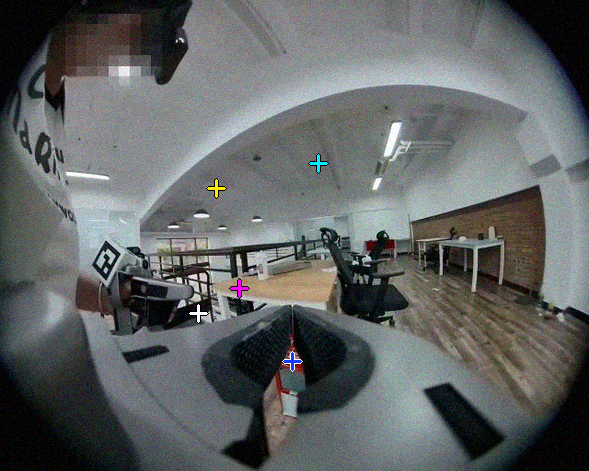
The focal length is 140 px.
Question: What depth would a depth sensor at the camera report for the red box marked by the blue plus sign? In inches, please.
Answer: roughly 18.2 in

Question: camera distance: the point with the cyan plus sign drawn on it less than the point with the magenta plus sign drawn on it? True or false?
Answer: false

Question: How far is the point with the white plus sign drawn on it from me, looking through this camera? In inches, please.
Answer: roughly 40.8 in

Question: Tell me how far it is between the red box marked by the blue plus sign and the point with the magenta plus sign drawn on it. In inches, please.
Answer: roughly 21.3 in

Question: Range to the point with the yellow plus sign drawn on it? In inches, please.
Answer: roughly 184.0 in

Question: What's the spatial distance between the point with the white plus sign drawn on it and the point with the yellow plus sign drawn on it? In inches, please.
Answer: roughly 191.7 in

